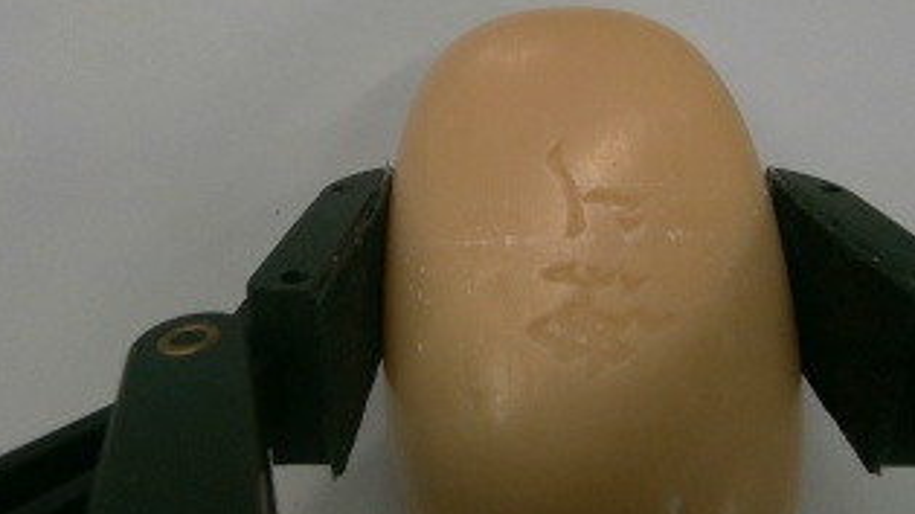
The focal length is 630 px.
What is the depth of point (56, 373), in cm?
11.1
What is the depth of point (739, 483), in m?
0.072
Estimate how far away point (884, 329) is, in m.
0.069
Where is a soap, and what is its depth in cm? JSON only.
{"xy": [594, 378], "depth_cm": 7.1}
